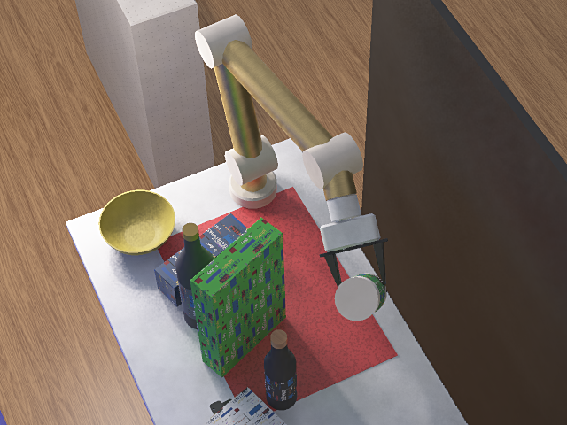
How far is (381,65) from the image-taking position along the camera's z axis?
2.63 m

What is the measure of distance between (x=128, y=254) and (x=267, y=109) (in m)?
0.46

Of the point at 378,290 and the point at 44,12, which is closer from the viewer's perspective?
the point at 378,290

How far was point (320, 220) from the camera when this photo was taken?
103.31 inches

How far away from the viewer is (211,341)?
231.2cm

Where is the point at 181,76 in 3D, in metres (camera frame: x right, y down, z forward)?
(-0.283, -0.376, 3.392)

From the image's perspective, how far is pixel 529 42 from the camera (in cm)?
414.3

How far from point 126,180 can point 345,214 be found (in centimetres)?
169.4

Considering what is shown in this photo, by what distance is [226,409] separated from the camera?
92.37 inches

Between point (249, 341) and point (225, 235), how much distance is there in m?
0.24

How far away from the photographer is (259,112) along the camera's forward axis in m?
3.99

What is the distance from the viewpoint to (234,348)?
7.771 feet

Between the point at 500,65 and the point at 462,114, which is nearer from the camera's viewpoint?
the point at 462,114

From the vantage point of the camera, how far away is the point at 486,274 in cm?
249.8

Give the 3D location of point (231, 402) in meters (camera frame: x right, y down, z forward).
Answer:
(-0.100, 0.365, 2.355)

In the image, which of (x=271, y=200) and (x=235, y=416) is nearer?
(x=235, y=416)

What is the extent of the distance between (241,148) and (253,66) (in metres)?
0.24
